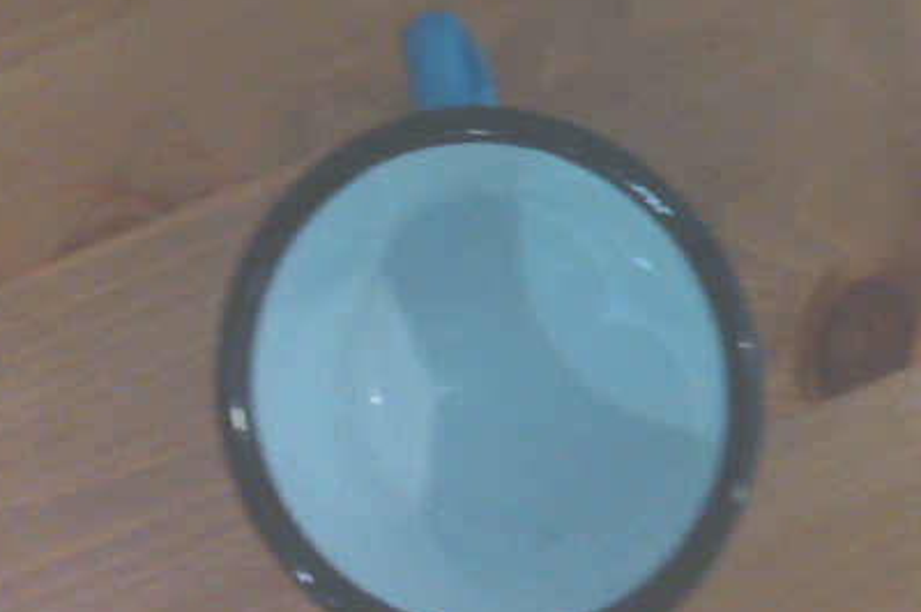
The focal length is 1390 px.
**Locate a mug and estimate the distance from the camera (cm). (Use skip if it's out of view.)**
(484, 383), 30.6 centimeters

